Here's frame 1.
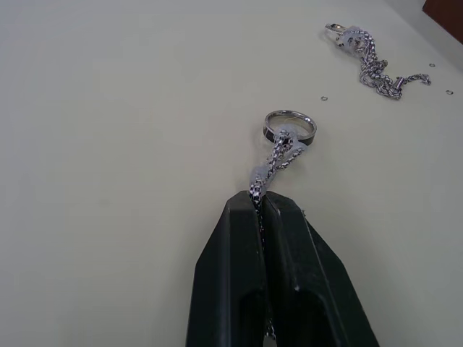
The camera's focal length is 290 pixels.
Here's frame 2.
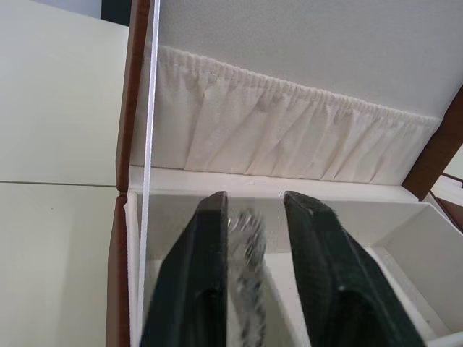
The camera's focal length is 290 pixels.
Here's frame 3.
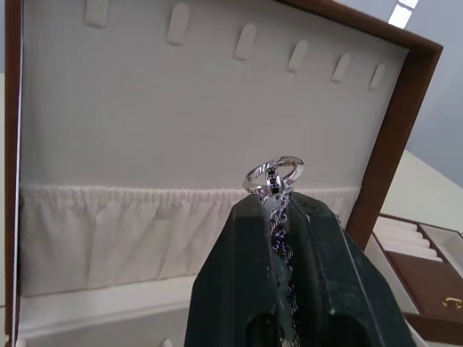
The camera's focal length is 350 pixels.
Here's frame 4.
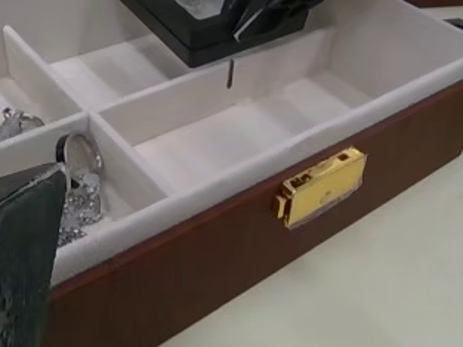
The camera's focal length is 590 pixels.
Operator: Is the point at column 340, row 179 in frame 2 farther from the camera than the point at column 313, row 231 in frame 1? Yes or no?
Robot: Yes
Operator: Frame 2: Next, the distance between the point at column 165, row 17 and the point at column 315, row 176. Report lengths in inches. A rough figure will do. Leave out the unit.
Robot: 5
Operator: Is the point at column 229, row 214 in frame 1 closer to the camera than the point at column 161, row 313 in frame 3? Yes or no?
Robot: Yes
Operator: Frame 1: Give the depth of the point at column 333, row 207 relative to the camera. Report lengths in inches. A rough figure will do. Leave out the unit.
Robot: 4
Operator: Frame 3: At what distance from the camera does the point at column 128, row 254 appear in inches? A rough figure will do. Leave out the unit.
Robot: 7
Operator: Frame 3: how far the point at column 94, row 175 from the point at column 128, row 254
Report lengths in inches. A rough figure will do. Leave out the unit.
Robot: 2
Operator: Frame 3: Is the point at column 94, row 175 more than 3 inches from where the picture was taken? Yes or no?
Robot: Yes
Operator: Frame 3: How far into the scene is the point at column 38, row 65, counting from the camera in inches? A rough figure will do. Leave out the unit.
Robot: 5
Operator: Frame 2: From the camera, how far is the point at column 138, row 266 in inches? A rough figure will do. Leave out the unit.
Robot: 4
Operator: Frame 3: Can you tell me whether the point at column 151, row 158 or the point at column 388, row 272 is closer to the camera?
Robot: point at column 151, row 158
